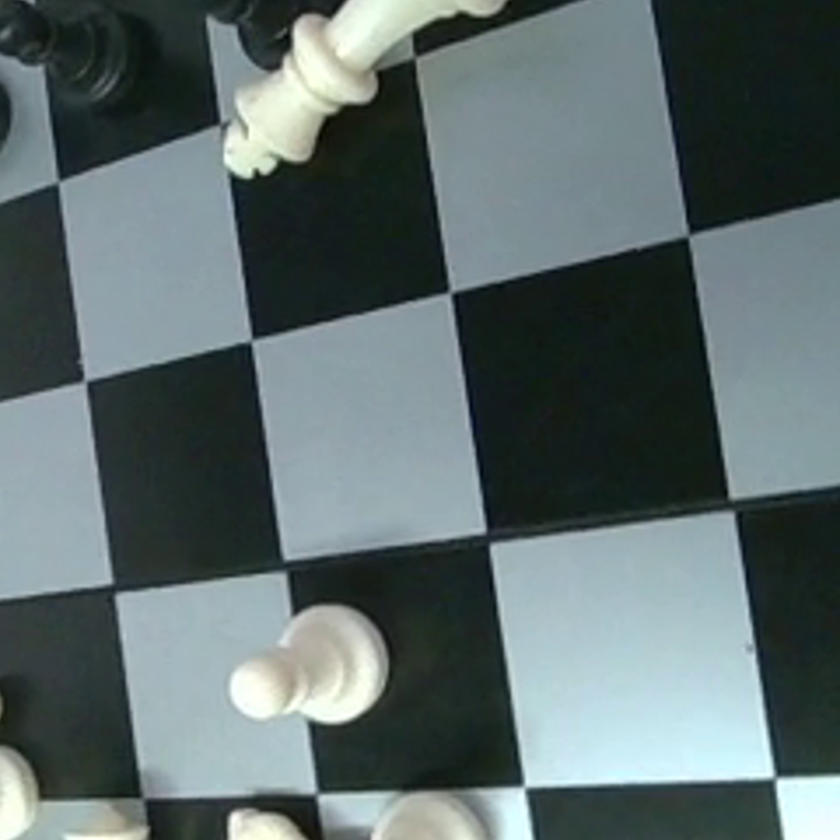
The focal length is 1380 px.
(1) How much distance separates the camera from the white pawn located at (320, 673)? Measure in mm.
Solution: 178 millimetres.
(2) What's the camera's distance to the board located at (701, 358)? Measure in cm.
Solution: 16.2 centimetres.
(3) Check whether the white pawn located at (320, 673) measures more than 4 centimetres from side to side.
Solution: No.
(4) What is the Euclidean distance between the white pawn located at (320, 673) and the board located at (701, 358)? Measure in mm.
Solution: 62 millimetres.
